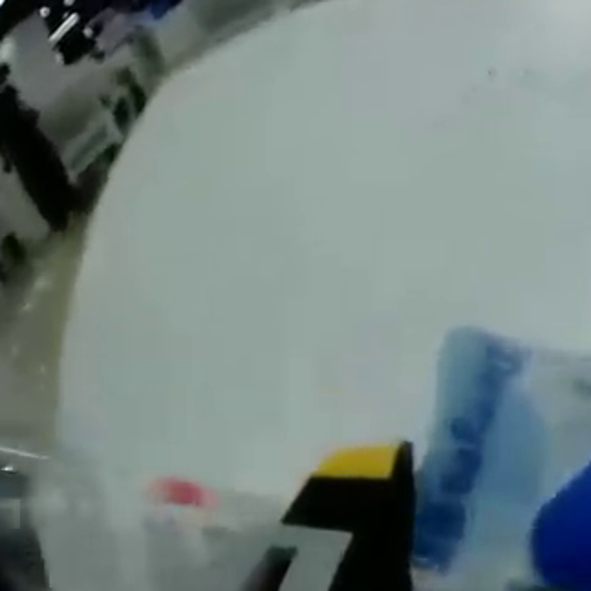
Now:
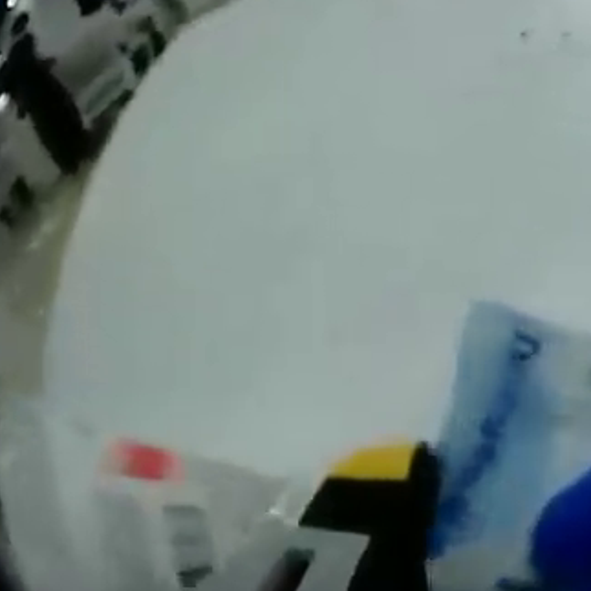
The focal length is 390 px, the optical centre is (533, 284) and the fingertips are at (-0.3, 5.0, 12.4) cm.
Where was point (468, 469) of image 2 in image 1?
[457, 480]
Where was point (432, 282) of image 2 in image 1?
[413, 313]
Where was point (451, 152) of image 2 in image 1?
[425, 191]
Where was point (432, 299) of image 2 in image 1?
[414, 327]
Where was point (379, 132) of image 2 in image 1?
[356, 177]
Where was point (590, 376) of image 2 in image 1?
[574, 386]
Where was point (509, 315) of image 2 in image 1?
[486, 337]
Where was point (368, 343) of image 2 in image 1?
[355, 371]
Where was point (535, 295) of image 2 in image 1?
[510, 317]
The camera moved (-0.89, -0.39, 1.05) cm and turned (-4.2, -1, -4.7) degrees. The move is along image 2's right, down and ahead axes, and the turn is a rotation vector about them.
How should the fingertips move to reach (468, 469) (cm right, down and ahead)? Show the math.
Match in image 1: (457, 480)
Lens distortion: too large to triangulate
Depth ≈ 12.1 cm
Right of the camera ≈ -2.2 cm
Down from the camera ≈ 6.3 cm
Offset = (right, down, depth) − fingertips = (-2.2, 6.3, 12.1) − (-0.3, 5.0, 12.4) = (-1.9, 1.3, -0.3) cm
Would closing now pinch that exact spot? maybe
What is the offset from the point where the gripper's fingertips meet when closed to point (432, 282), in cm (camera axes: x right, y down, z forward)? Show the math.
Match in image 1: (413, 313)
Lens distortion: too large to triangulate
Depth ≈ 15.9 cm
Right of the camera = (x − centre x) × depth / focal length = (432 − 533) × 15.9 / 390 = -4.1 cm
Down from the camera = (y − centre y) × depth / focal length = (282 − 284) × 15.9 / 390 = -0.1 cm
Offset = (right, down, depth) − fingertips = (-4.1, -0.1, 15.9) − (-0.3, 5.0, 12.4) = (-3.8, -5.1, 3.5) cm
Would closing now pinch that exact spot? no
